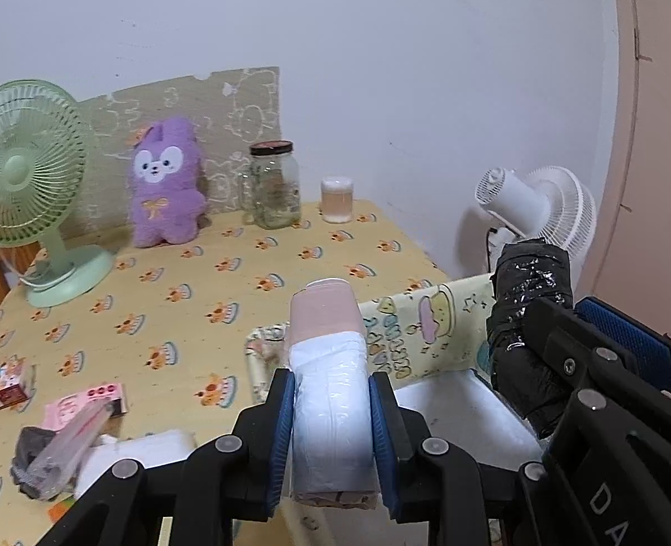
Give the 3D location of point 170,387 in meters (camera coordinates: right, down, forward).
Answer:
(-0.152, 0.104, 0.279)

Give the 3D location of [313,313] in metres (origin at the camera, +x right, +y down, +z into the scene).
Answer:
(-0.009, 0.017, 0.142)

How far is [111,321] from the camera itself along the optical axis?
35.9cm

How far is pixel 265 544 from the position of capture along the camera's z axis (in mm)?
165

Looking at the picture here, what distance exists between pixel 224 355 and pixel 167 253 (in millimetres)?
283

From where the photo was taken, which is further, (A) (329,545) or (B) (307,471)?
(A) (329,545)

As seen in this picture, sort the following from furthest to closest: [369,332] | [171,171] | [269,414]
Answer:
1. [171,171]
2. [369,332]
3. [269,414]

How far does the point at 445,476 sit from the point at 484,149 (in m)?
0.85

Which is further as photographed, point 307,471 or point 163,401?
point 163,401

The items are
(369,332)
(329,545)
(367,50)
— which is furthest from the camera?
(367,50)

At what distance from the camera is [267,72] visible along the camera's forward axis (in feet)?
1.83

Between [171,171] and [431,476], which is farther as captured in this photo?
[171,171]

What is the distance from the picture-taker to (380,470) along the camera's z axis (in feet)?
0.26

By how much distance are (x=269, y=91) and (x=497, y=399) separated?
612mm

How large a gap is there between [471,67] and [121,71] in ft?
2.41

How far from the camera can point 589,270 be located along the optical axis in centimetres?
101.8

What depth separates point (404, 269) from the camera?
1.506 ft

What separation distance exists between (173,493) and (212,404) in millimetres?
225

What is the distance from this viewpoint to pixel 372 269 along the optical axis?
0.46 metres

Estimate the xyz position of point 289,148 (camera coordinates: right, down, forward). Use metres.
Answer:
(-0.075, -0.204, 0.538)

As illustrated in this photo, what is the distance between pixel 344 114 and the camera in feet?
2.09

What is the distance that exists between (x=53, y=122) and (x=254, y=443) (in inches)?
17.95

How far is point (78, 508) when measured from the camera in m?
0.04
